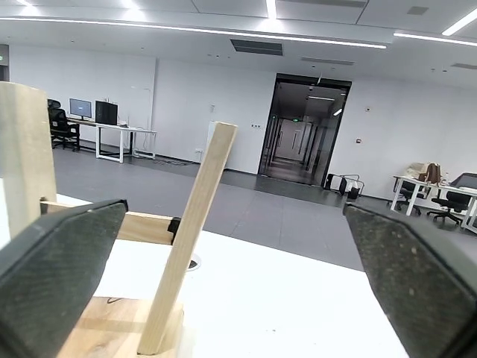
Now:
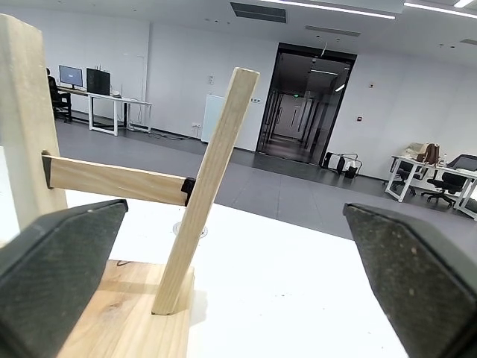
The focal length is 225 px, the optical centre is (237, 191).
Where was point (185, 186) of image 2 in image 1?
[171, 226]
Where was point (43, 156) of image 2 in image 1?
[41, 203]
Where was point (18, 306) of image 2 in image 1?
on the gripper
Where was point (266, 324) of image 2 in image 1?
out of view
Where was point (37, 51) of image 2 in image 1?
[40, 110]
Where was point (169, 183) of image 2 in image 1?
[156, 224]
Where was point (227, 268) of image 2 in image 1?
[219, 302]
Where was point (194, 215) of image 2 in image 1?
[179, 253]
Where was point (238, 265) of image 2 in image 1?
[230, 298]
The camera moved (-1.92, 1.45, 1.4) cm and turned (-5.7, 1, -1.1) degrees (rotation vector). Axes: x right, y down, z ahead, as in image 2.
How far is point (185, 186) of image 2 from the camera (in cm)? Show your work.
Match in image 1: (171, 226)
Lens distortion: small
With the camera's turn undone = (171, 226) rotated by (5.7, -1, 1.1) degrees = (167, 202)
Disparity in x = 167 - 185 = -18 px
Pixels from centre = 167 - 237 = -70 px
Depth = (focal length · move right - pixels from centre · move ahead) / disparity = (225 · (-1.92) - (-70) · 1.4) / (-18) = (-432 - (-98)) / (-18) = -334 / (-18) = 18.6 cm
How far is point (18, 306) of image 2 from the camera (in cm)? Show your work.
Match in image 1: it moves with the camera, so can't triangulate
Depth by eye ≈ 4.7 cm
